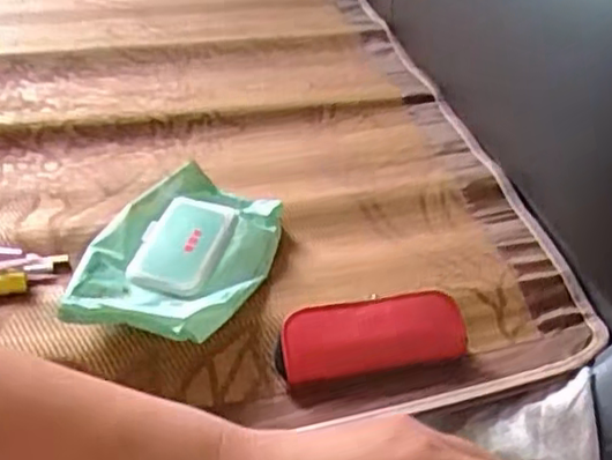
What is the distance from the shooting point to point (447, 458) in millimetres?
273

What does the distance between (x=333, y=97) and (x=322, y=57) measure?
0.087 meters

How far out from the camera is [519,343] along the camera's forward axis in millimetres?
600

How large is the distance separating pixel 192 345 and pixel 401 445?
0.317 m

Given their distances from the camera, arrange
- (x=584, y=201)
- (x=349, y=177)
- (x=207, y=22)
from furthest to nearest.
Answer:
(x=207, y=22), (x=584, y=201), (x=349, y=177)

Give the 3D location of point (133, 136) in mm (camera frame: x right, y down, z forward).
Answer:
(-180, -97, 809)

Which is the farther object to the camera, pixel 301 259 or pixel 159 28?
pixel 159 28

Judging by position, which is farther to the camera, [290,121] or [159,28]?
[159,28]

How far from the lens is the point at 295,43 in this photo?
986 mm

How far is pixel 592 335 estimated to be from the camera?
594 millimetres

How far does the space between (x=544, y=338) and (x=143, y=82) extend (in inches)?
22.30

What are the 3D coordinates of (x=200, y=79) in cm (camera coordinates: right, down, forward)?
(-12.5, -17.8, 91.4)

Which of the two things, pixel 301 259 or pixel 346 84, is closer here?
pixel 301 259

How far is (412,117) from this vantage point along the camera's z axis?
848 millimetres

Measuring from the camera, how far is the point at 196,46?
0.959 meters

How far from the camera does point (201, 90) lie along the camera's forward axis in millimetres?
892

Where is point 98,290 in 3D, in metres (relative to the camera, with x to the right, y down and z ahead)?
(-0.158, 0.047, 0.589)

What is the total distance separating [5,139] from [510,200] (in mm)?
511

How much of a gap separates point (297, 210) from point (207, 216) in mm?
101

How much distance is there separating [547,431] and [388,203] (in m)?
0.268

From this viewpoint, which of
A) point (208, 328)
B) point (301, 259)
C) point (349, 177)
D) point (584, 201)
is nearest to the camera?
point (208, 328)

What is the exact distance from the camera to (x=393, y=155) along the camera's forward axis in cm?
79.1

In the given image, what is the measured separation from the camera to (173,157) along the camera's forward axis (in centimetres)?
79.1
